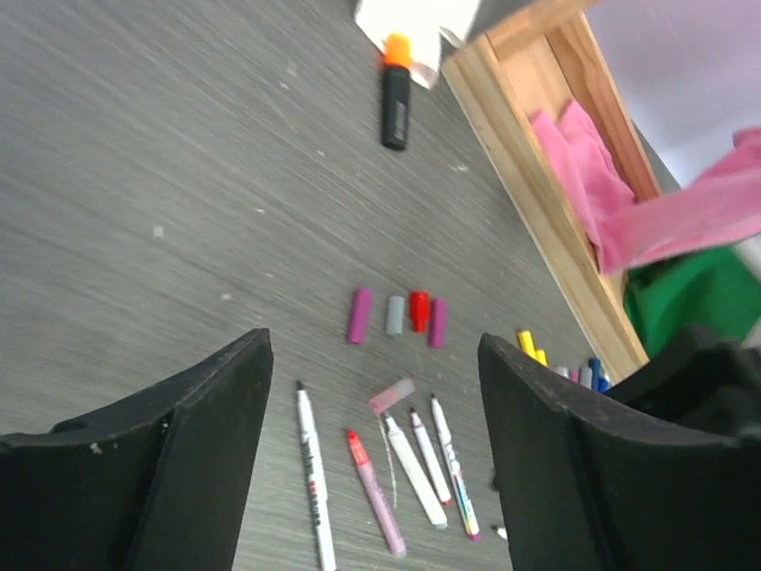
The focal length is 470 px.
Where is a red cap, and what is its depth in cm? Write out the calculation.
Location: (419, 297)
Opposite edges: (419, 290), (419, 331)
Size in the image = 331 - 290 = 41 px
True size: about 3.4 cm
Distance from the camera = focal length * true size / size in the image = 470 * 3.4 / 41 = 39.0 cm
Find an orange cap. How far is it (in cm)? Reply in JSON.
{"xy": [397, 42], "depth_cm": 41.0}
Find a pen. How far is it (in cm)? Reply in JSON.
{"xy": [310, 445], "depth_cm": 31.7}
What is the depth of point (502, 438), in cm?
11.9
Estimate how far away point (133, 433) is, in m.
0.07
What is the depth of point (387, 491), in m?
0.36
